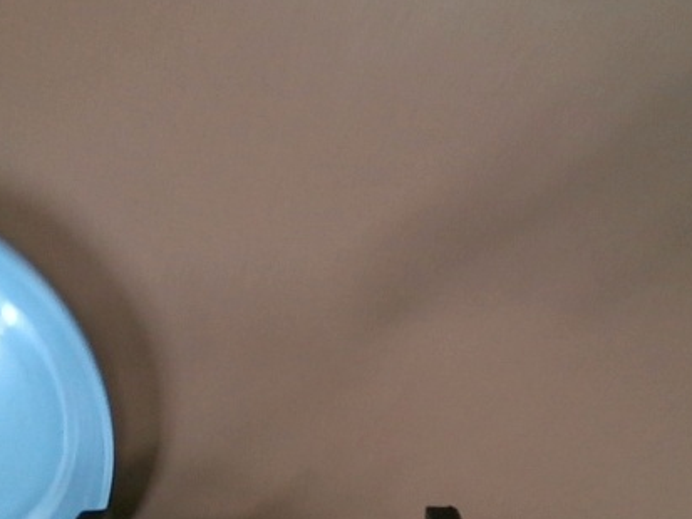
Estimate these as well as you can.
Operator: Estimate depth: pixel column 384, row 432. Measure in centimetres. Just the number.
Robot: 27.5
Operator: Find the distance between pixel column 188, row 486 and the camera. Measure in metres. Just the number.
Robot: 0.277
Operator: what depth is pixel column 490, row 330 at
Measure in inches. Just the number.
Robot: 10.6
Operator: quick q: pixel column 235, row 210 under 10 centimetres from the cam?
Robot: No
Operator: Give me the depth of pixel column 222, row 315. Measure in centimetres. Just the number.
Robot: 26.5
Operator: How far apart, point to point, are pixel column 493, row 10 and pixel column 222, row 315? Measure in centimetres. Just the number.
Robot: 15.8
